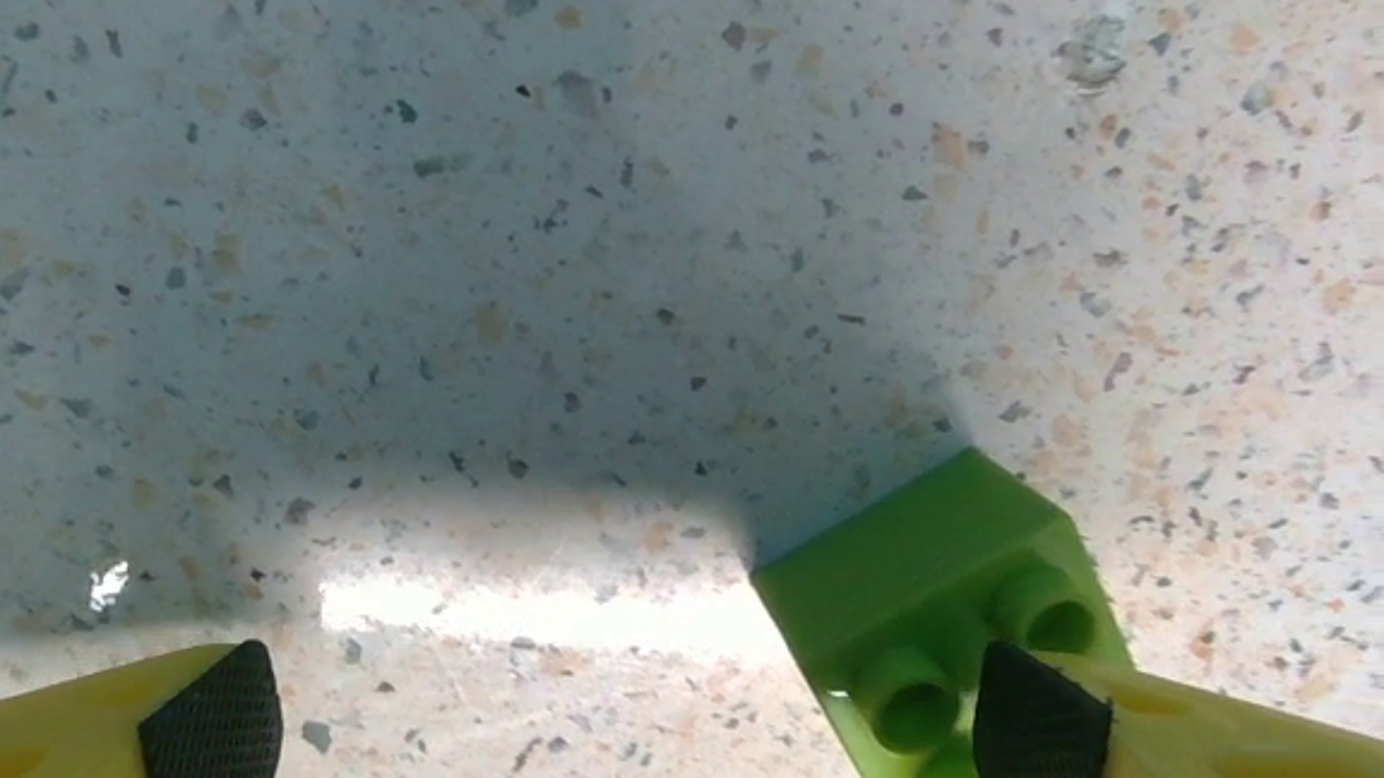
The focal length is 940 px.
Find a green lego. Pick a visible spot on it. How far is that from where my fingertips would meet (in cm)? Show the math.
Where the fingertips would meet: at (627, 697), depth ≈ 9.3 cm
Green lego: at (885, 606), depth ≈ 9.9 cm
Forward = object depth − fingertip depth = 9.9 − 9.3 = 0.6 cm
Right of the fingertips ≈ 2.7 cm
Down from the fingertips ≈ -0.7 cm
Straight-line distance = √(forward² + right² + down²) = √(0.6² + 2.7² + (-0.7)²) = 2.9 cm
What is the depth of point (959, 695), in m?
0.100
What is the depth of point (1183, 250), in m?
0.108
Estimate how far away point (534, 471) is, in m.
0.105
